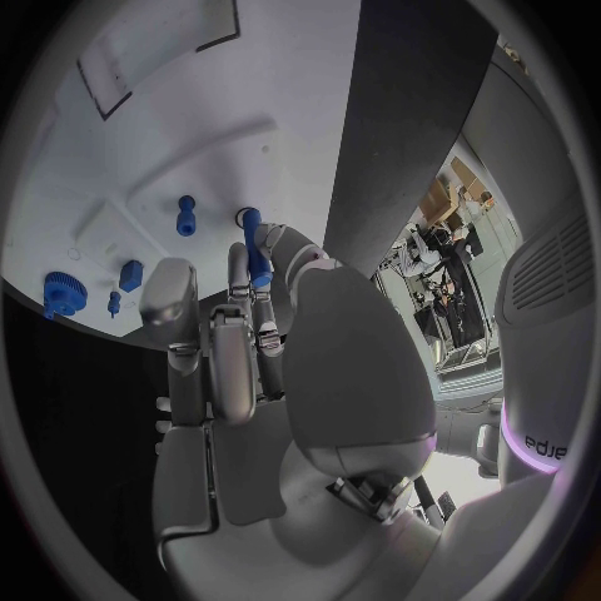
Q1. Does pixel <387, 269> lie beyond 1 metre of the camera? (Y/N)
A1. Y.

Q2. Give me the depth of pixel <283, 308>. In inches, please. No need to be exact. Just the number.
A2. 16

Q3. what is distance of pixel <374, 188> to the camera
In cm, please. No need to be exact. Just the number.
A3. 17

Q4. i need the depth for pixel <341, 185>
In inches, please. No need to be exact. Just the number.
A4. 6

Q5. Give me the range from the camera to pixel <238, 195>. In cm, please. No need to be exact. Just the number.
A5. 11

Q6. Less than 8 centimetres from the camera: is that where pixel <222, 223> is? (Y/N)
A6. N.

